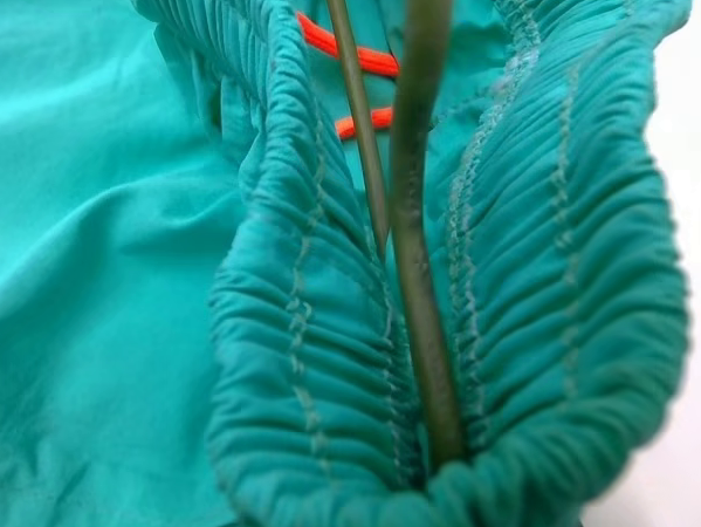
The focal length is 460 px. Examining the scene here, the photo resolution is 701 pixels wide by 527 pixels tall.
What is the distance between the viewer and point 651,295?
0.202ft

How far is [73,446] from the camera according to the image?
0.431 feet

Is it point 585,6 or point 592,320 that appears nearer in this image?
point 592,320

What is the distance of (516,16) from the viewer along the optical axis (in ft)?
0.371

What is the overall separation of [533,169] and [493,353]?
0.112 feet

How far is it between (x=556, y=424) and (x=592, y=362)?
1.1cm

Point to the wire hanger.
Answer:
(410, 217)

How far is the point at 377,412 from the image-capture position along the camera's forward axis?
0.277 ft

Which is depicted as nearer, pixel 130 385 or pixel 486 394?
pixel 486 394

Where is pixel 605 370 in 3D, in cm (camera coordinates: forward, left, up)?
(6.5, -3.6, -1.5)

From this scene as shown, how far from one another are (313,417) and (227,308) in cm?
2.4

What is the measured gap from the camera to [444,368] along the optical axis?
8.2 cm

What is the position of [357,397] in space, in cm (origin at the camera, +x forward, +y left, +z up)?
(8.3, -0.1, -2.4)

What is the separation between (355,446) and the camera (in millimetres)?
81

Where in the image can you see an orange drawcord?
(379, 63)

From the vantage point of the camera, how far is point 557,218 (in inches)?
3.16

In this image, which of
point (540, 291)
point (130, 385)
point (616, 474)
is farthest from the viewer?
point (130, 385)

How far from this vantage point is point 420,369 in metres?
0.082
